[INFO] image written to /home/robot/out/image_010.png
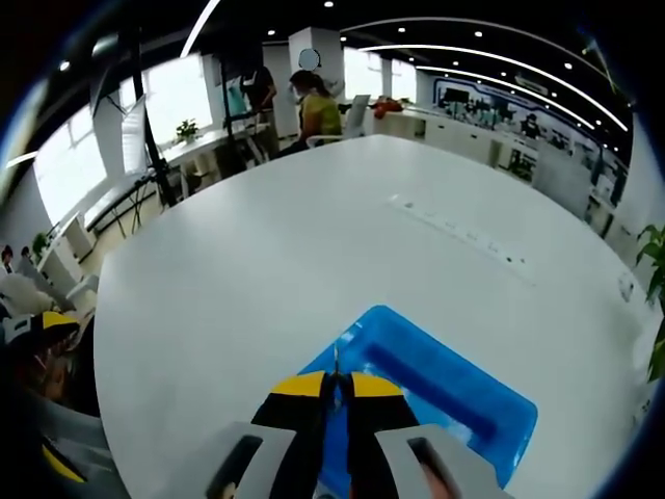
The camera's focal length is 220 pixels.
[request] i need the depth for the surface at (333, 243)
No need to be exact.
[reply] 30 cm
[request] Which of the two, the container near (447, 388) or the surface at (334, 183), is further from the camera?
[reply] the surface at (334, 183)
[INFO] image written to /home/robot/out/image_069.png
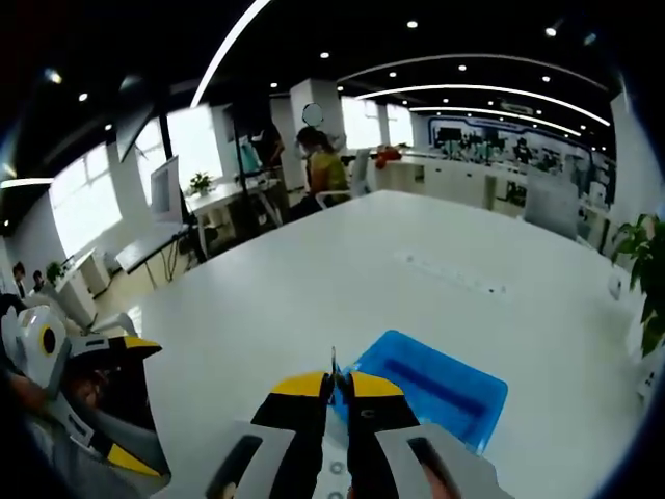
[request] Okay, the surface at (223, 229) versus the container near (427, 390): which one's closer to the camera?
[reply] the container near (427, 390)
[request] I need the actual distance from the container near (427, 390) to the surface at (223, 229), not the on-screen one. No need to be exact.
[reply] 314 cm
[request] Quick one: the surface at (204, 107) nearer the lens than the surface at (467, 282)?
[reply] no
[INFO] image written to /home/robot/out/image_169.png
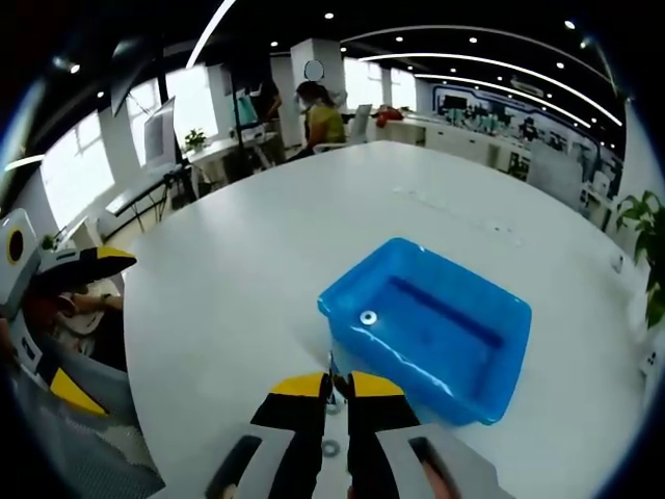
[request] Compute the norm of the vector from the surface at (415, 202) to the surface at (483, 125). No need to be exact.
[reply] 517 cm
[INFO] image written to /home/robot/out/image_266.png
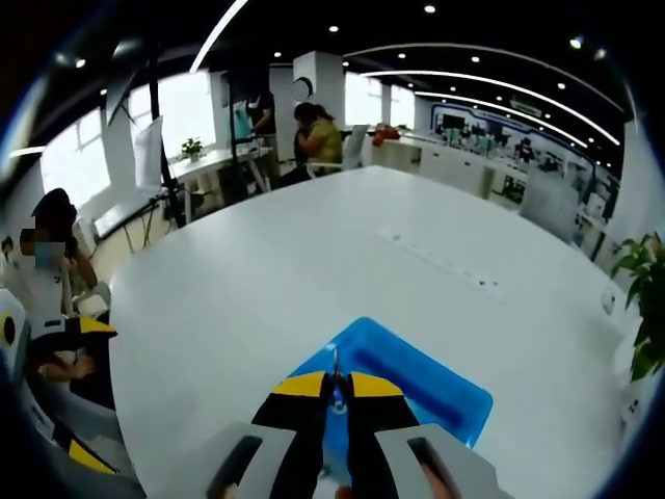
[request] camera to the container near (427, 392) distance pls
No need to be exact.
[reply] 19 cm
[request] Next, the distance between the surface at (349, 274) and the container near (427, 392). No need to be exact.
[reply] 22 cm
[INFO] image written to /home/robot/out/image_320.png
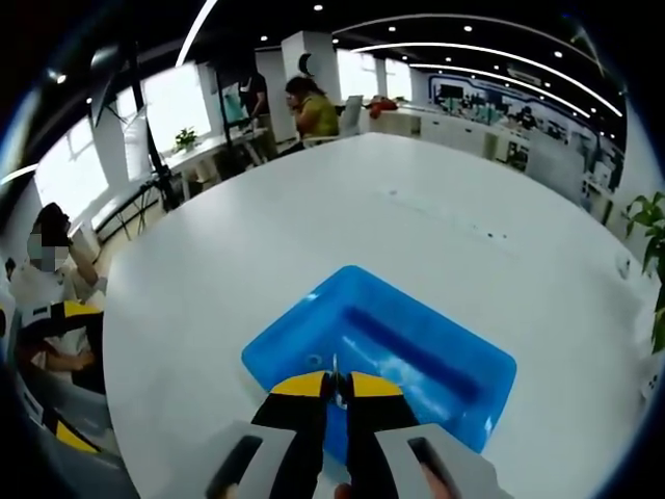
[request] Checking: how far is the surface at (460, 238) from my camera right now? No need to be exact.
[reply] 29 cm
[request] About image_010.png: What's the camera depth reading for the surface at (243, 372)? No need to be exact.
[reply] 18 cm
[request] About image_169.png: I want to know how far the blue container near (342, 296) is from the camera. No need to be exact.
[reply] 19 cm
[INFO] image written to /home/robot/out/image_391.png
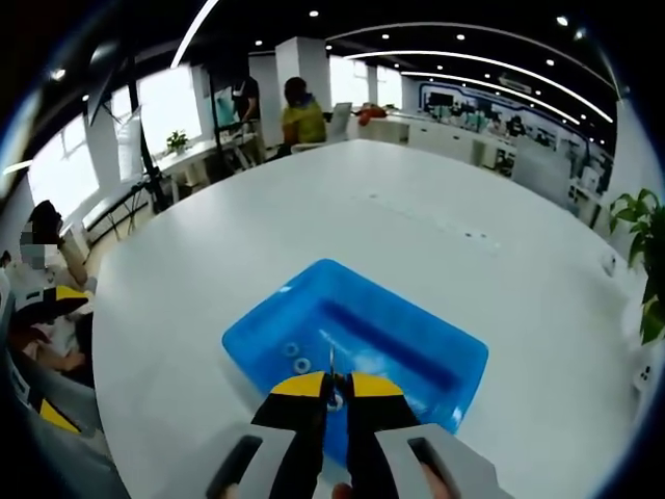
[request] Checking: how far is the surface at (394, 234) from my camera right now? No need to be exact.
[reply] 33 cm
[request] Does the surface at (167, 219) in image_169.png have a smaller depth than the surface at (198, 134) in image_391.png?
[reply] yes
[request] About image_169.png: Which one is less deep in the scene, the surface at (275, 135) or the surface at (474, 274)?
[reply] the surface at (474, 274)
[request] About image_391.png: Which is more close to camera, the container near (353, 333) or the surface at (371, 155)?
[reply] the container near (353, 333)
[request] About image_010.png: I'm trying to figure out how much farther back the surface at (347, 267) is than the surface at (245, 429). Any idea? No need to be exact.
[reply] 22 cm
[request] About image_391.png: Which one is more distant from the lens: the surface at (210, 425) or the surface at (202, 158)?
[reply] the surface at (202, 158)
